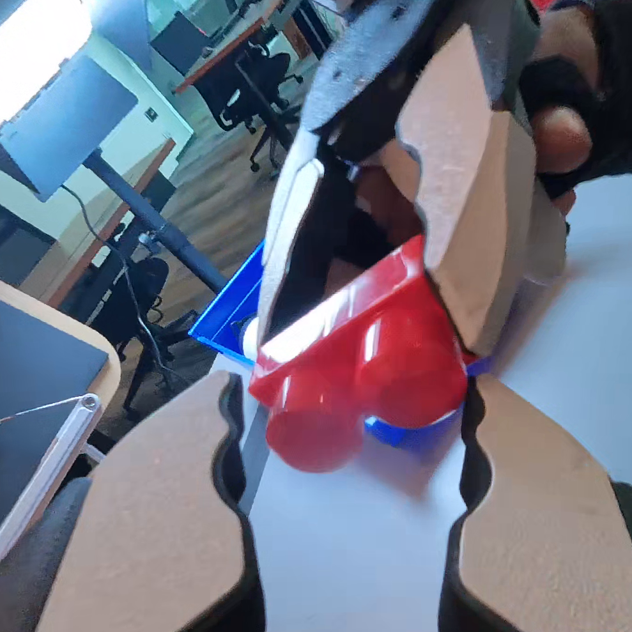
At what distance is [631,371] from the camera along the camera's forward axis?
0.333 metres

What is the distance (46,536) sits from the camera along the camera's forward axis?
77mm

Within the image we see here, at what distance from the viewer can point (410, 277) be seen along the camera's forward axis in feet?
0.407

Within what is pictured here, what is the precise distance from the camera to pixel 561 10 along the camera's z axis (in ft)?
0.749

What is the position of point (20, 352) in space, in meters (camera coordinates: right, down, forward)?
(-0.266, 0.041, 0.494)

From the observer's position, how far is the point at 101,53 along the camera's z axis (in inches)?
222.19

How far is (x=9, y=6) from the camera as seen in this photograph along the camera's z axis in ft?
1.404

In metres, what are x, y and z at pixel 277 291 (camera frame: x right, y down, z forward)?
(-0.012, -0.006, 0.178)

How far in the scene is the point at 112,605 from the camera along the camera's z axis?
0.065m

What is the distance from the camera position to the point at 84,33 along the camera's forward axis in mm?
688

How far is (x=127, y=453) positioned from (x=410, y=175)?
0.140 meters

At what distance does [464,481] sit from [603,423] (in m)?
0.274

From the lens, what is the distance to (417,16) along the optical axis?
0.557 ft

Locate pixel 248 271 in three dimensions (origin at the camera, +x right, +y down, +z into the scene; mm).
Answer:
(-74, -43, 632)
